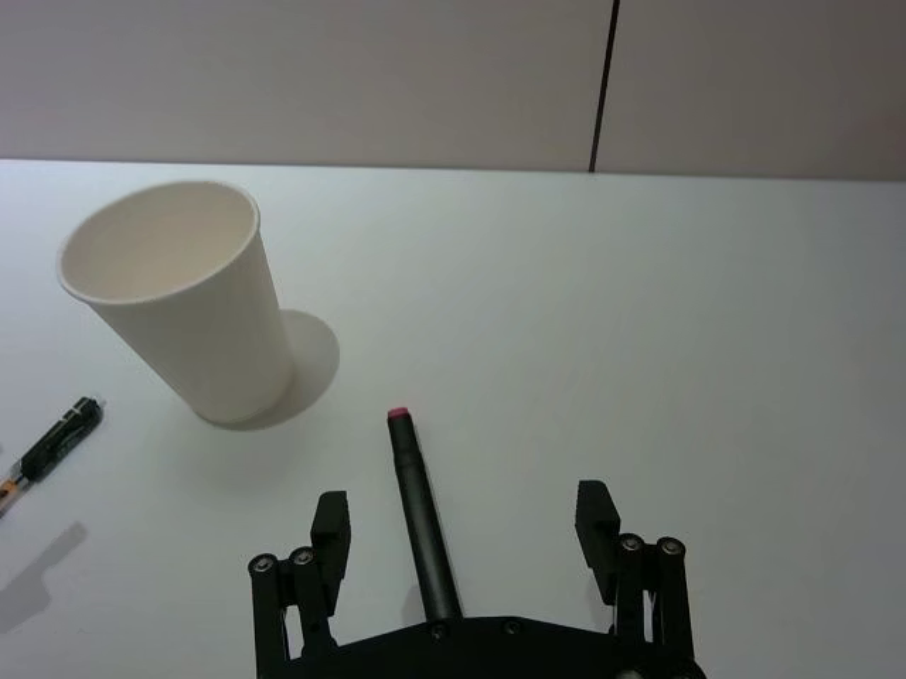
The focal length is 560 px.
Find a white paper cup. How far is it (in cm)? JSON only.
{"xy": [183, 303], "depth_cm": 22.8}
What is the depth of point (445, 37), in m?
0.388
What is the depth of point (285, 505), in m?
0.282
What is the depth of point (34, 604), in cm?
25.4
